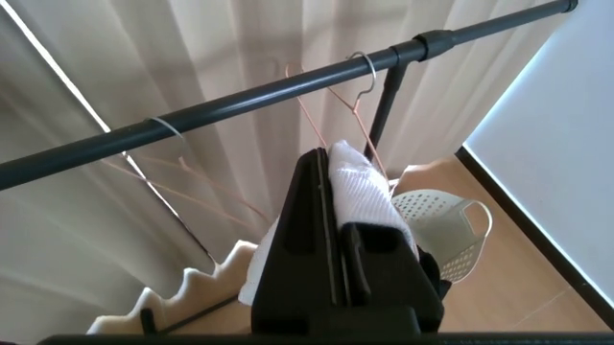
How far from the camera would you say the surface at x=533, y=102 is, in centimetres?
128.1 centimetres
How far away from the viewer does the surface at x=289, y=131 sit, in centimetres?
85.5 centimetres
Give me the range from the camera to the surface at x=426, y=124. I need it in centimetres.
122.5 centimetres
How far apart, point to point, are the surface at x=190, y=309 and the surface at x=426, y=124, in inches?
48.1 inches
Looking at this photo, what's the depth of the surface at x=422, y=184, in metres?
1.688 metres
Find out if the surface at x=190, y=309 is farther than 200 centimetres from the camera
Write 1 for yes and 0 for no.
0
